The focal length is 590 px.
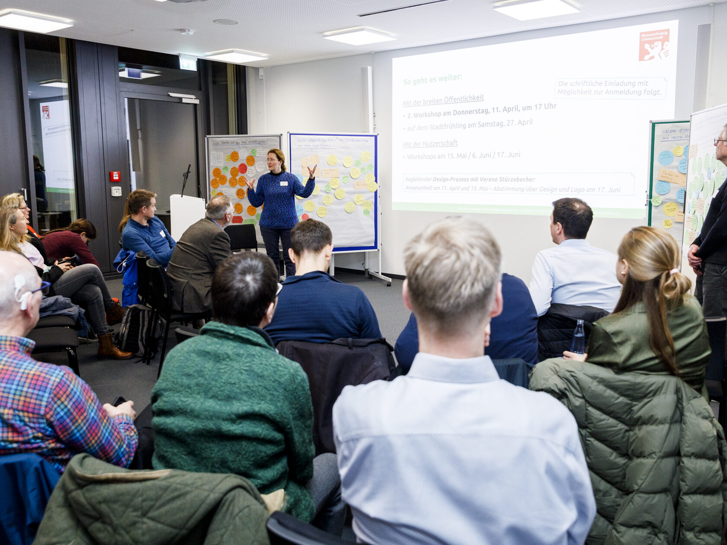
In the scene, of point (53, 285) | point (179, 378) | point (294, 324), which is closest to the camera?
point (179, 378)

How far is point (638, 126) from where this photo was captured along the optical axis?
5.33 metres

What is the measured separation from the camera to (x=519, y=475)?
87 cm

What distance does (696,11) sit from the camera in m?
4.97

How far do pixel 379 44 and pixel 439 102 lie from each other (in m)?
0.98

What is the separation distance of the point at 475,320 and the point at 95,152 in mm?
7015

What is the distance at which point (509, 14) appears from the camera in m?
5.24

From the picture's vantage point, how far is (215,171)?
295 inches

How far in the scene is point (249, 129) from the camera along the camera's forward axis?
834 cm

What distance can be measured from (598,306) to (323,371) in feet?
4.51

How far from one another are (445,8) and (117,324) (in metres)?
3.95

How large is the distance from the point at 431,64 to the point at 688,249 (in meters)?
3.62

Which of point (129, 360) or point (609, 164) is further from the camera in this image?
point (609, 164)

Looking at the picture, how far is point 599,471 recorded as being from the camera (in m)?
1.55

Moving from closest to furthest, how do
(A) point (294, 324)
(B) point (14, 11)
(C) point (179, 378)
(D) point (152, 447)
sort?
(C) point (179, 378) → (D) point (152, 447) → (A) point (294, 324) → (B) point (14, 11)

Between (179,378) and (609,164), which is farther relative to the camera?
(609,164)

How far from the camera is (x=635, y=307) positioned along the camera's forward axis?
5.55 feet

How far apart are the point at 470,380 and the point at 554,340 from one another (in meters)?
1.82

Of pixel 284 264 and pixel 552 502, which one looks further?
pixel 284 264

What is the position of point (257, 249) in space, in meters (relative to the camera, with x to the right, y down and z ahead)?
(-1.30, -0.28, 7.20)

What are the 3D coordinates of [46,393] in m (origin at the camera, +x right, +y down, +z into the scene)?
(-0.69, 0.26, 1.28)

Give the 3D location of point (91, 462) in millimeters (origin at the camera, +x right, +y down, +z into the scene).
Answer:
(-494, 344, 1066)

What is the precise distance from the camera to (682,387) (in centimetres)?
148
